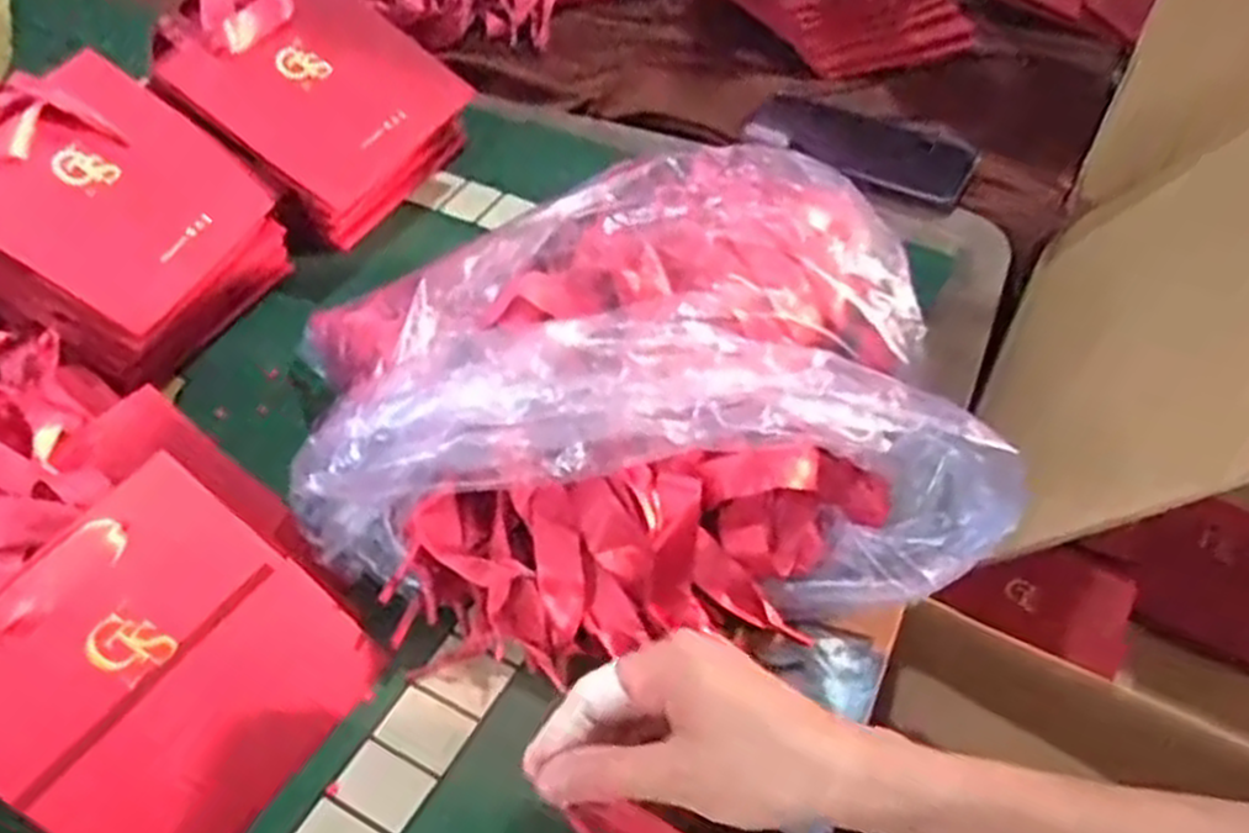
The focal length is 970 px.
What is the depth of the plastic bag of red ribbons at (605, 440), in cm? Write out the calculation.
Endpoints: (316, 550), (904, 256)
True size ~ 32.5 cm
Apparent size = sqrt((904 - 316)**2 + (550 - 256)**2) = 657 px
Distance from the camera = focal length * true size / apparent size = 970 * 32.5 / 657 = 48.0 cm
